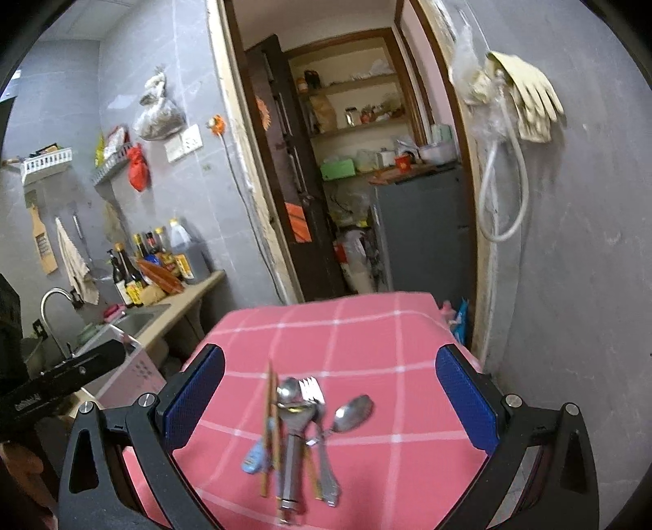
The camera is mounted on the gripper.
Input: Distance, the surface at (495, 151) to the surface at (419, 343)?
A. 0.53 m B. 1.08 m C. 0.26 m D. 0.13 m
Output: A
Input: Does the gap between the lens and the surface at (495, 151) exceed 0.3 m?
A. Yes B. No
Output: A
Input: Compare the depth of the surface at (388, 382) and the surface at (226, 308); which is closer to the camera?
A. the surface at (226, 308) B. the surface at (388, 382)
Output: B
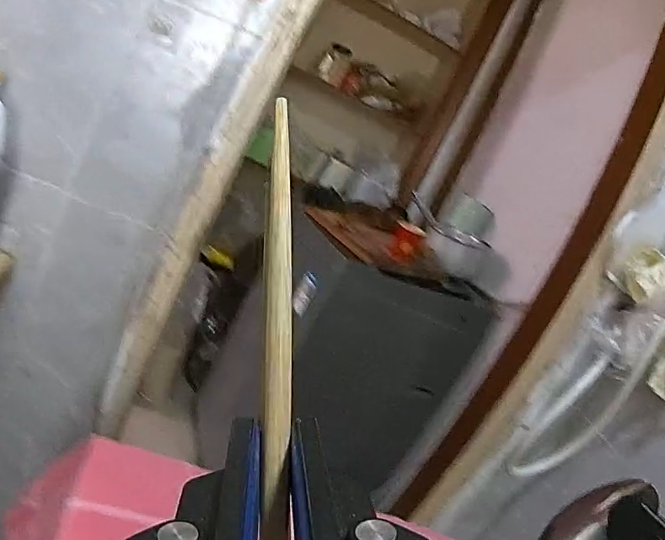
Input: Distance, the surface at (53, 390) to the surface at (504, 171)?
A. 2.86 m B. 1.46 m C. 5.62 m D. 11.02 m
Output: B
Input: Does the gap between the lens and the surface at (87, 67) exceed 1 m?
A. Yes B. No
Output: B
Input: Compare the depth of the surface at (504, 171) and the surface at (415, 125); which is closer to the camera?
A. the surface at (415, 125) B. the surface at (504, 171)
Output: B
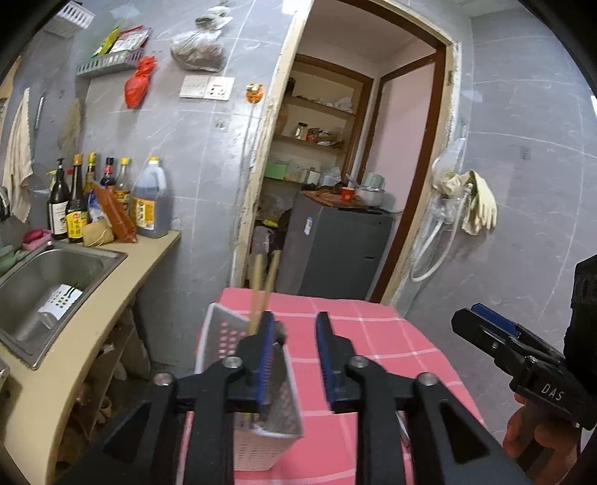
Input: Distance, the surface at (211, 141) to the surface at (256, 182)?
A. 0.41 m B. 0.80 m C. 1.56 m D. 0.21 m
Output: D
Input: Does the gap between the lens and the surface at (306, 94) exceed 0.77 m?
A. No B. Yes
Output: B
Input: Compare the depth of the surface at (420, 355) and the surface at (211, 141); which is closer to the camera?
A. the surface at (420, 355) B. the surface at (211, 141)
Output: A
